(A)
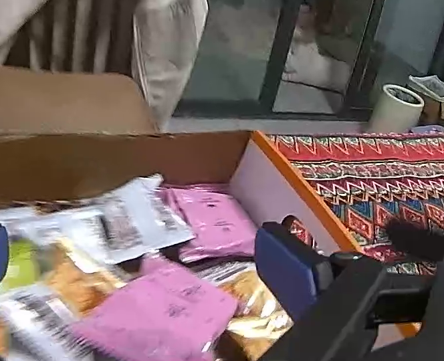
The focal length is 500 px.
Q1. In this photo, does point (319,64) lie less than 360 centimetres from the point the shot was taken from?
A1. yes

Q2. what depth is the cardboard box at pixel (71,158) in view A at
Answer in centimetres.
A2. about 34.8 centimetres

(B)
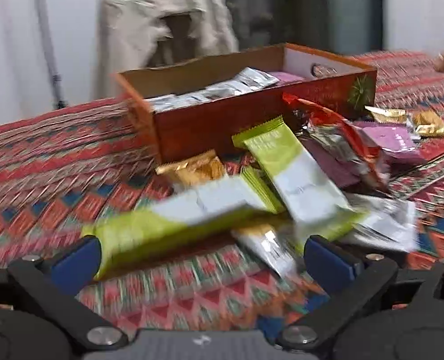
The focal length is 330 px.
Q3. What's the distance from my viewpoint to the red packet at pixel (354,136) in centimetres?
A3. about 25.9 centimetres

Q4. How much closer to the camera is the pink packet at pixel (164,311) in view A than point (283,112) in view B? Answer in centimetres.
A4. 10.9 centimetres

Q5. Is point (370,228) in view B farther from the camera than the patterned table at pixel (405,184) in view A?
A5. no

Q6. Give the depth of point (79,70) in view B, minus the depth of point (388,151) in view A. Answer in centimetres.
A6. 105.9 centimetres

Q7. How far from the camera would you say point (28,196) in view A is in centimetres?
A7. about 34.9 centimetres

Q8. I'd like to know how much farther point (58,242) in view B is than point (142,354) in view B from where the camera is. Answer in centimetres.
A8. about 20.2 centimetres

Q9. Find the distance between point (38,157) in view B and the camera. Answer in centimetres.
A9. about 40.1 centimetres

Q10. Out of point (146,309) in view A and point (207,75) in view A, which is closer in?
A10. point (146,309) in view A

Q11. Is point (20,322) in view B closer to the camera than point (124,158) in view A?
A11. yes

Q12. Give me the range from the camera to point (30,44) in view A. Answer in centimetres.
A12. about 101.0 centimetres

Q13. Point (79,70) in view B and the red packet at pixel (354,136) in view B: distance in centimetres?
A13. about 173.6 centimetres

